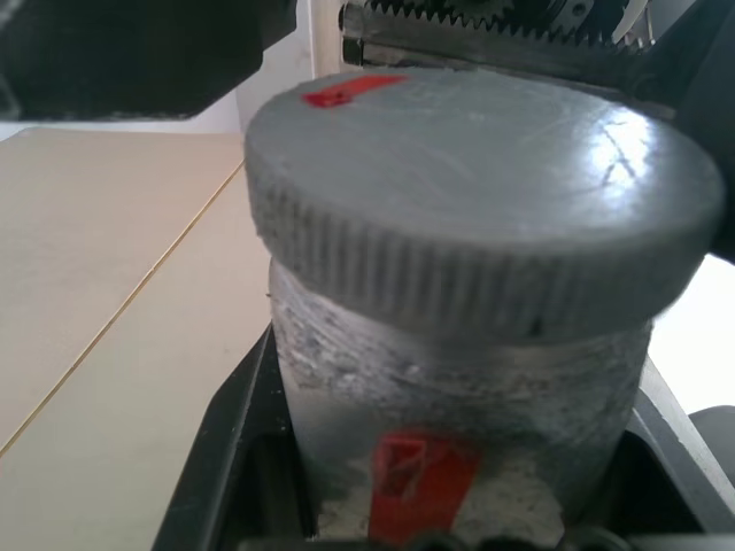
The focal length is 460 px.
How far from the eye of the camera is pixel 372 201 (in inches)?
1.97

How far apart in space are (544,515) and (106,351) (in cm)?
32.3

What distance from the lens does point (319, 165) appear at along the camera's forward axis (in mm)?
55

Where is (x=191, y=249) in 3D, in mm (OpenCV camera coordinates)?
(-167, -25, 423)

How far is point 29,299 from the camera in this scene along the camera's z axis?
356mm

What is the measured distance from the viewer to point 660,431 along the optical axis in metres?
0.063

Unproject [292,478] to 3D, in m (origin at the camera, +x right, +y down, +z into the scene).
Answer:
(-0.011, 0.028, 0.063)

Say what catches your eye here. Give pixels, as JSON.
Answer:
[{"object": "small silvery-grey cylindrical jar", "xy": [459, 426]}]

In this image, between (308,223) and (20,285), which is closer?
(308,223)

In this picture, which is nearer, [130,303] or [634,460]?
[634,460]

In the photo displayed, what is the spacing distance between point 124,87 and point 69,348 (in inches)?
12.25

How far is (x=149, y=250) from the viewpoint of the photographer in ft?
1.376

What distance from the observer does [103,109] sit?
6.2 cm

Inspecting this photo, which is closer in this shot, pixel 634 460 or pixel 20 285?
pixel 634 460

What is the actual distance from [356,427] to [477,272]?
25mm

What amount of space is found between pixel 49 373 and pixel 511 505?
0.328 meters

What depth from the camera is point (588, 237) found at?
47 mm

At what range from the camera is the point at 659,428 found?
0.063m
